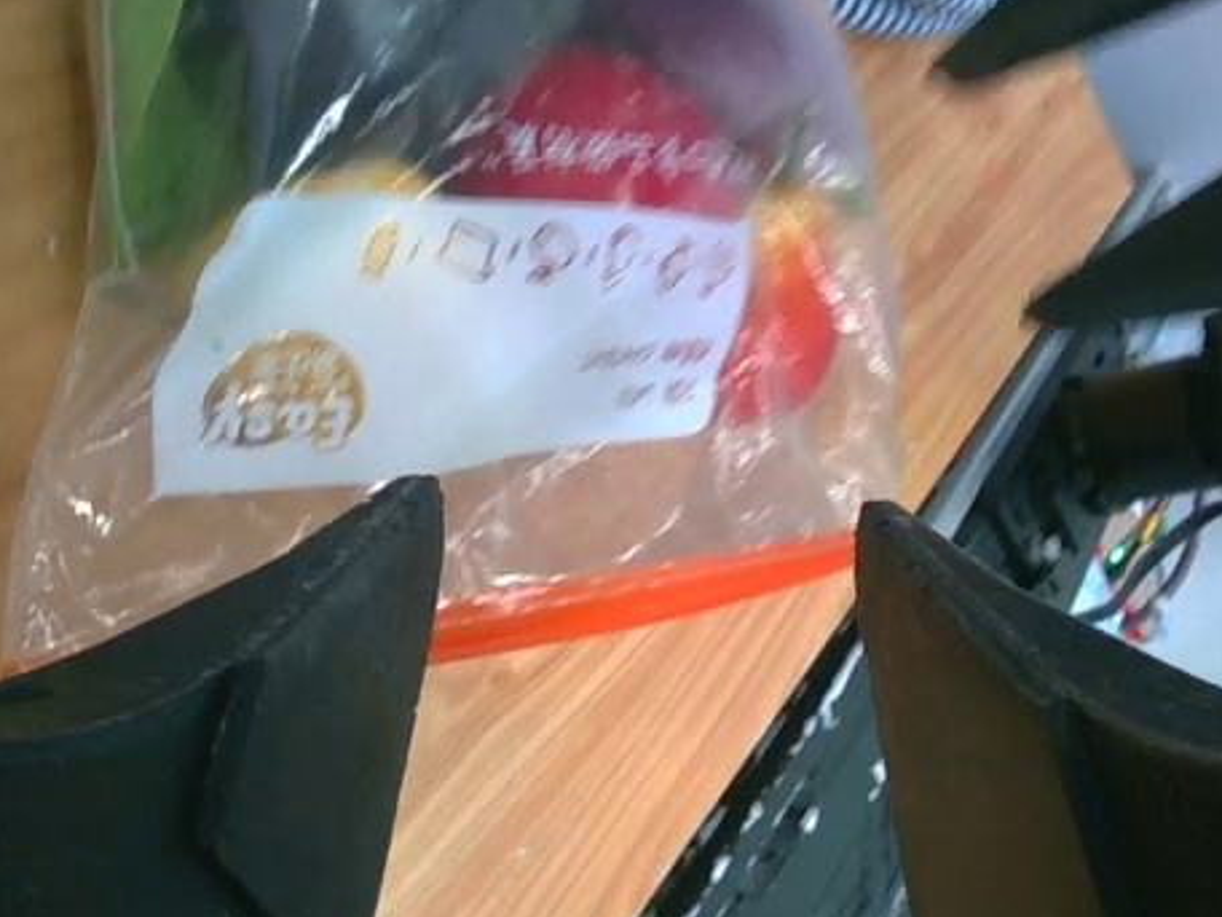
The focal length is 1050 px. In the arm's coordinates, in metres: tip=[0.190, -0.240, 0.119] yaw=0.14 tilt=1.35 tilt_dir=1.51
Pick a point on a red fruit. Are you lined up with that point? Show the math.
Red fruit: pixel (598, 130)
Spot straight below the gripper: (295, 607)
Error right in the image: about 0.012 m
Error up in the image: about 0.087 m
Image right, in the arm's axes = (cos(yaw), sin(yaw)) = (cos(0.14), sin(0.14)) = (0.990, 0.140)
Image up, in the arm's axes = (-sin(yaw), cos(yaw)) = (-0.140, 0.990)
Move = error right * image right + error up * image up = 0.012 * (0.990, 0.140) + 0.087 * (-0.140, 0.990) = (0.000, 0.088) m
Target = tip + move = (0.190, -0.240) + (0.000, 0.088) = (0.190, -0.152) m
Distance to move = sqrt(0.000^2 + 0.088^2) = 0.088 m
Lined up (within 0.02 m)? 0.088 >= 0.02, so no
